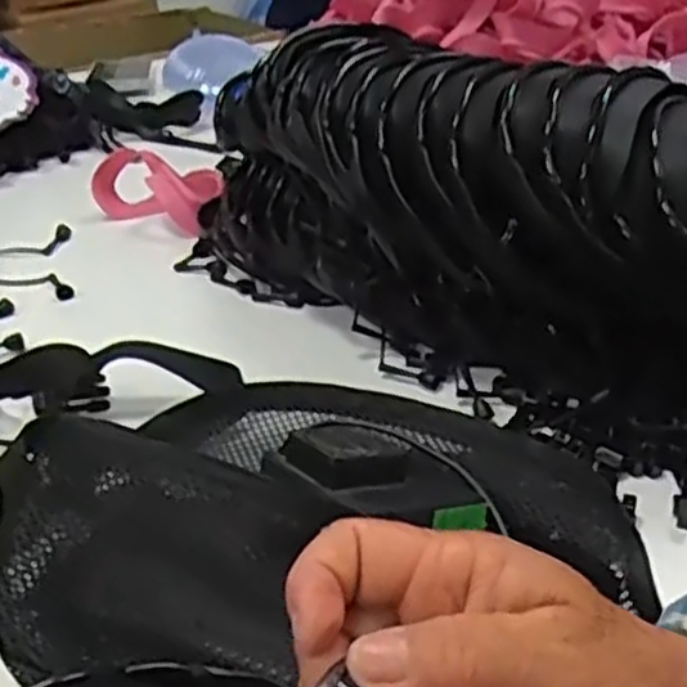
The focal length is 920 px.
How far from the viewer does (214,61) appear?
1090 mm

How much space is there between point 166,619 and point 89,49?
1.233 m

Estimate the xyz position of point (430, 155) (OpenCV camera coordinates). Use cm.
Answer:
(4.8, -10.3, 51.7)

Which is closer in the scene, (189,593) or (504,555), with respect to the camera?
(504,555)

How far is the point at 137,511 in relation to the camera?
14.38 inches

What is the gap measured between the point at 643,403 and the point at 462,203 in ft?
0.467

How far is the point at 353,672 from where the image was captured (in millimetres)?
217

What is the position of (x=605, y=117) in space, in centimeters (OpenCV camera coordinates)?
(14.0, -12.0, 50.1)

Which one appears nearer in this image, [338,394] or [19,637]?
[19,637]

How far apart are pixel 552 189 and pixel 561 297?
0.178 feet

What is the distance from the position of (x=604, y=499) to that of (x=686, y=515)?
61 mm

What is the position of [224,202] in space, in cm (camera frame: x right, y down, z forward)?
(-8.7, -10.2, 69.1)

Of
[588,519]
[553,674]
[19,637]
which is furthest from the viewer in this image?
[588,519]

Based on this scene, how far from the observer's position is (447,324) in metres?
0.534

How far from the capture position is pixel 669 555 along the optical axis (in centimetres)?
40.8

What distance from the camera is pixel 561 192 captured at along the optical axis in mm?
470

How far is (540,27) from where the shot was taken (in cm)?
84.9

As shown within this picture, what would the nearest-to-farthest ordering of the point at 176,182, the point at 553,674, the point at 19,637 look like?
the point at 553,674 → the point at 19,637 → the point at 176,182

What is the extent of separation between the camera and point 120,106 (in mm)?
1021

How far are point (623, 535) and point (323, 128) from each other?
0.312m

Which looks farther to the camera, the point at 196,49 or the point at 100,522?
the point at 196,49

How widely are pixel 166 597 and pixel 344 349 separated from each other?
0.257 metres

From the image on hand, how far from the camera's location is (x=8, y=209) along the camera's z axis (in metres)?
0.802
